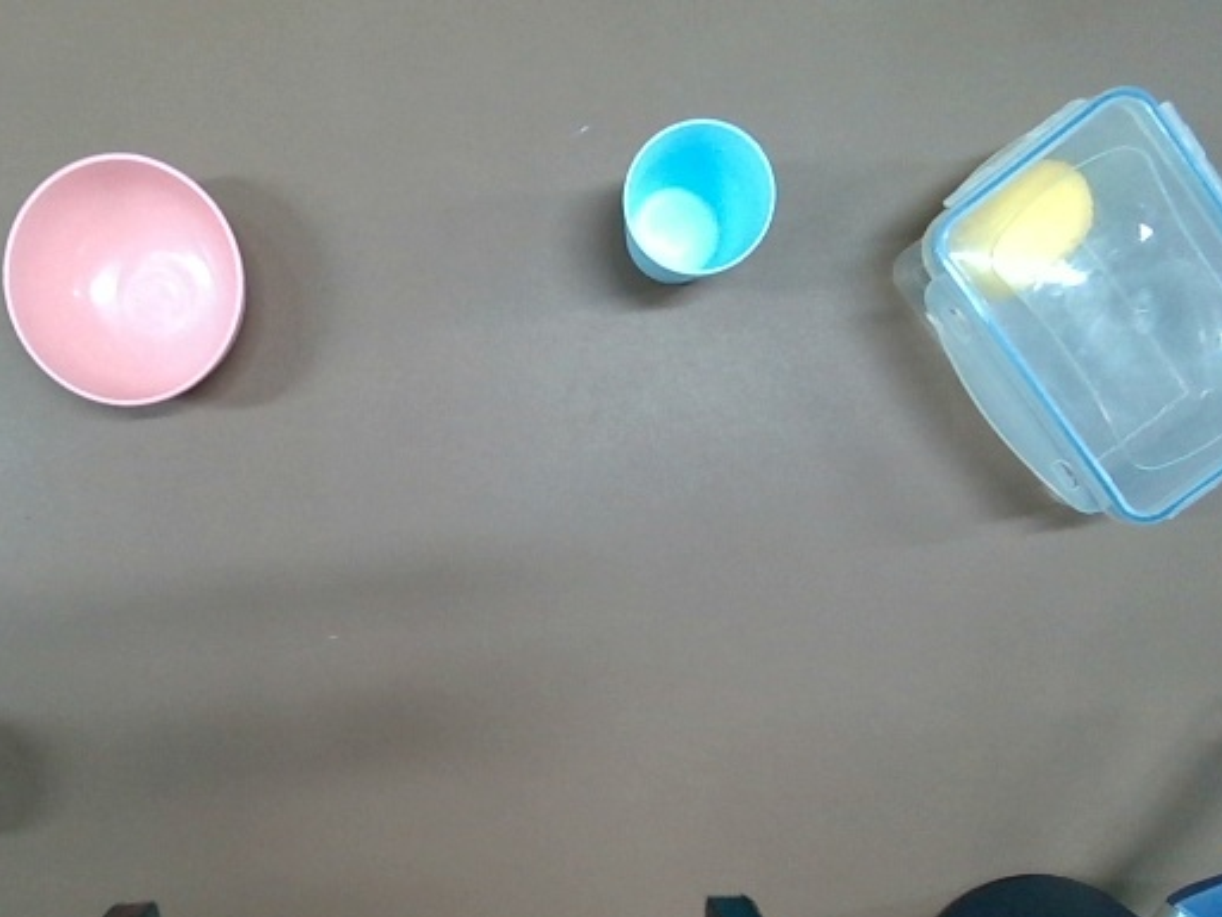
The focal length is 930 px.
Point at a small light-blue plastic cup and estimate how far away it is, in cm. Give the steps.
Location: (696, 201)
Edge pixels: (699, 120), (699, 277)
Size in the image = 277 - 120 = 157 px
Real size ≈ 8.8 cm
Distance from the camera = focal length · real size / size in the image = 930 · 8.8 / 157 = 52.1 cm
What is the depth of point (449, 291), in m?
0.55
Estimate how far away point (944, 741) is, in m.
0.58
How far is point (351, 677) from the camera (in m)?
0.58
